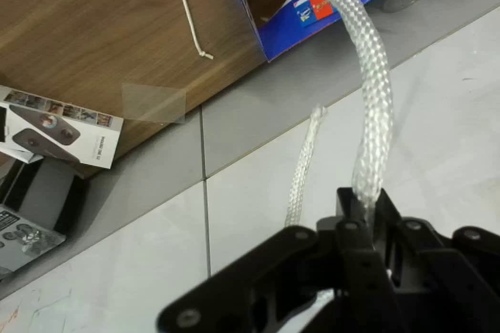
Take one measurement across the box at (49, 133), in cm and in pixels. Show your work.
Actual span ≈ 12.4 cm
Opposite edges: (44, 155), (59, 101)
Apparent span = √((59 − 44)² + (155 − 101)²) = 56 px
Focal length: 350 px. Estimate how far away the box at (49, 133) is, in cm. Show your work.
Depth = focal length × actual span / apparent span = 350 × 12.4 / 56 = 77.5 cm
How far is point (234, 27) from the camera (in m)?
0.751
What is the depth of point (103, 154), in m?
0.802
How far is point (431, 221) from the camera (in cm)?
41.2
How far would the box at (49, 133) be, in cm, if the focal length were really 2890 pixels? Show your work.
Depth = focal length × actual span / apparent span = 2890 × 12.4 / 56 = 639.9 cm
